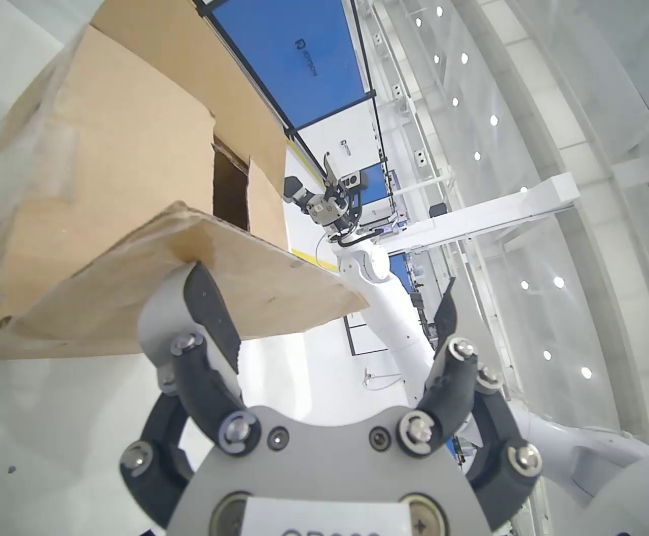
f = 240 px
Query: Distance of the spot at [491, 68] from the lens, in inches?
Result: Depth: 239.1 in.
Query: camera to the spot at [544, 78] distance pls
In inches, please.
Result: It's 207.5 in away.
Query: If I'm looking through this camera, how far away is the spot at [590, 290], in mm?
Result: That's 5050 mm.
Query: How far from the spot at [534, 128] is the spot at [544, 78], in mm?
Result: I get 1183 mm.
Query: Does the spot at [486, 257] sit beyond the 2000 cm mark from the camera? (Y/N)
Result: N
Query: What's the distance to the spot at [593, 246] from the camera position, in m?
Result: About 4.921 m from the camera.
